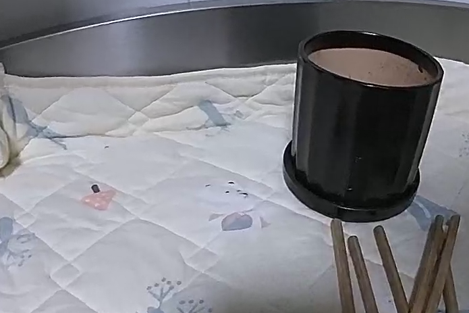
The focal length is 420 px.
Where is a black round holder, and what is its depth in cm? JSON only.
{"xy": [367, 91], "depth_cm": 23.8}
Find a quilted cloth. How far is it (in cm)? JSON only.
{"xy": [123, 201], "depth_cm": 31.6}
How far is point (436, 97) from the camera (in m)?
0.256
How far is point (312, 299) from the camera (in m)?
0.256
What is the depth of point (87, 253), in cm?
27.7
